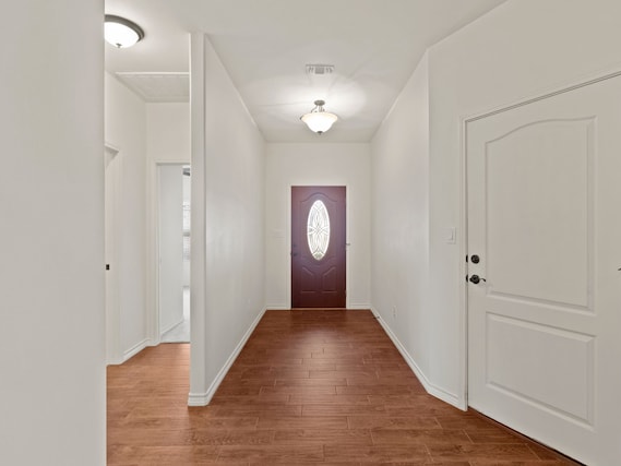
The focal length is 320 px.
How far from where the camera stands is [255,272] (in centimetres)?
467

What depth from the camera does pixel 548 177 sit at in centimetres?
190

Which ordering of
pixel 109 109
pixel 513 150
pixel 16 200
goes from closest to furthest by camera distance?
pixel 16 200 < pixel 513 150 < pixel 109 109

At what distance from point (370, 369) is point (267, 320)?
215 centimetres

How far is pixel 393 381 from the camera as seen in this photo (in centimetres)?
279

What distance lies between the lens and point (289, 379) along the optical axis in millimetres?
2850

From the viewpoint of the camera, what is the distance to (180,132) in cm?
376

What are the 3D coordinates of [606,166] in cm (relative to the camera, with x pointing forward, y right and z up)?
(166, 156, 35)

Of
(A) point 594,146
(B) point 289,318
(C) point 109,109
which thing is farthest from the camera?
(B) point 289,318

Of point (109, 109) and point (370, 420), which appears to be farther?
point (109, 109)

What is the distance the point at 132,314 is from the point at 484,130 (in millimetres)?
3723

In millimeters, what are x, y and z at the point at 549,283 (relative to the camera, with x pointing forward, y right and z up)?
(1901, 1436, -301)

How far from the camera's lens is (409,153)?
10.4ft

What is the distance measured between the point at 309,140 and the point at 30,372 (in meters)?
4.91

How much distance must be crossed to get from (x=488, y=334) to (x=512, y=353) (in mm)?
178

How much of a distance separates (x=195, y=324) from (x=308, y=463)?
124 cm

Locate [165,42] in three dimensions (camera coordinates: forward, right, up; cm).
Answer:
(261, -115, 152)

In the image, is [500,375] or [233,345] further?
[233,345]

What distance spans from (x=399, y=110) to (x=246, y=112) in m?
1.84

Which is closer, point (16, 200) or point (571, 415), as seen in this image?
point (16, 200)

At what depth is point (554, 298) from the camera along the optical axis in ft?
6.15

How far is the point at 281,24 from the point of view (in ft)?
7.82

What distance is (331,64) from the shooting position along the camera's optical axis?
9.72ft
